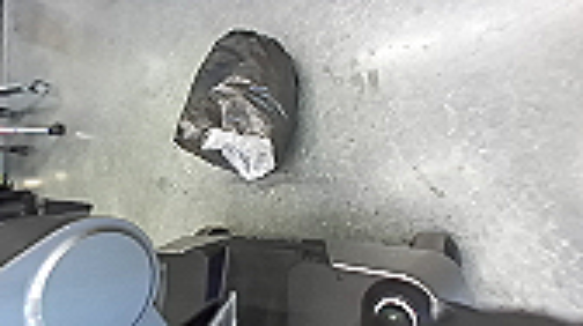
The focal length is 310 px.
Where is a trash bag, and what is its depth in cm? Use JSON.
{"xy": [237, 119], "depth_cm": 68.2}
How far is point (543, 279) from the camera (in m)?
0.55
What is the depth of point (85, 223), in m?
0.28
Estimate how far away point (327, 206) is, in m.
0.77
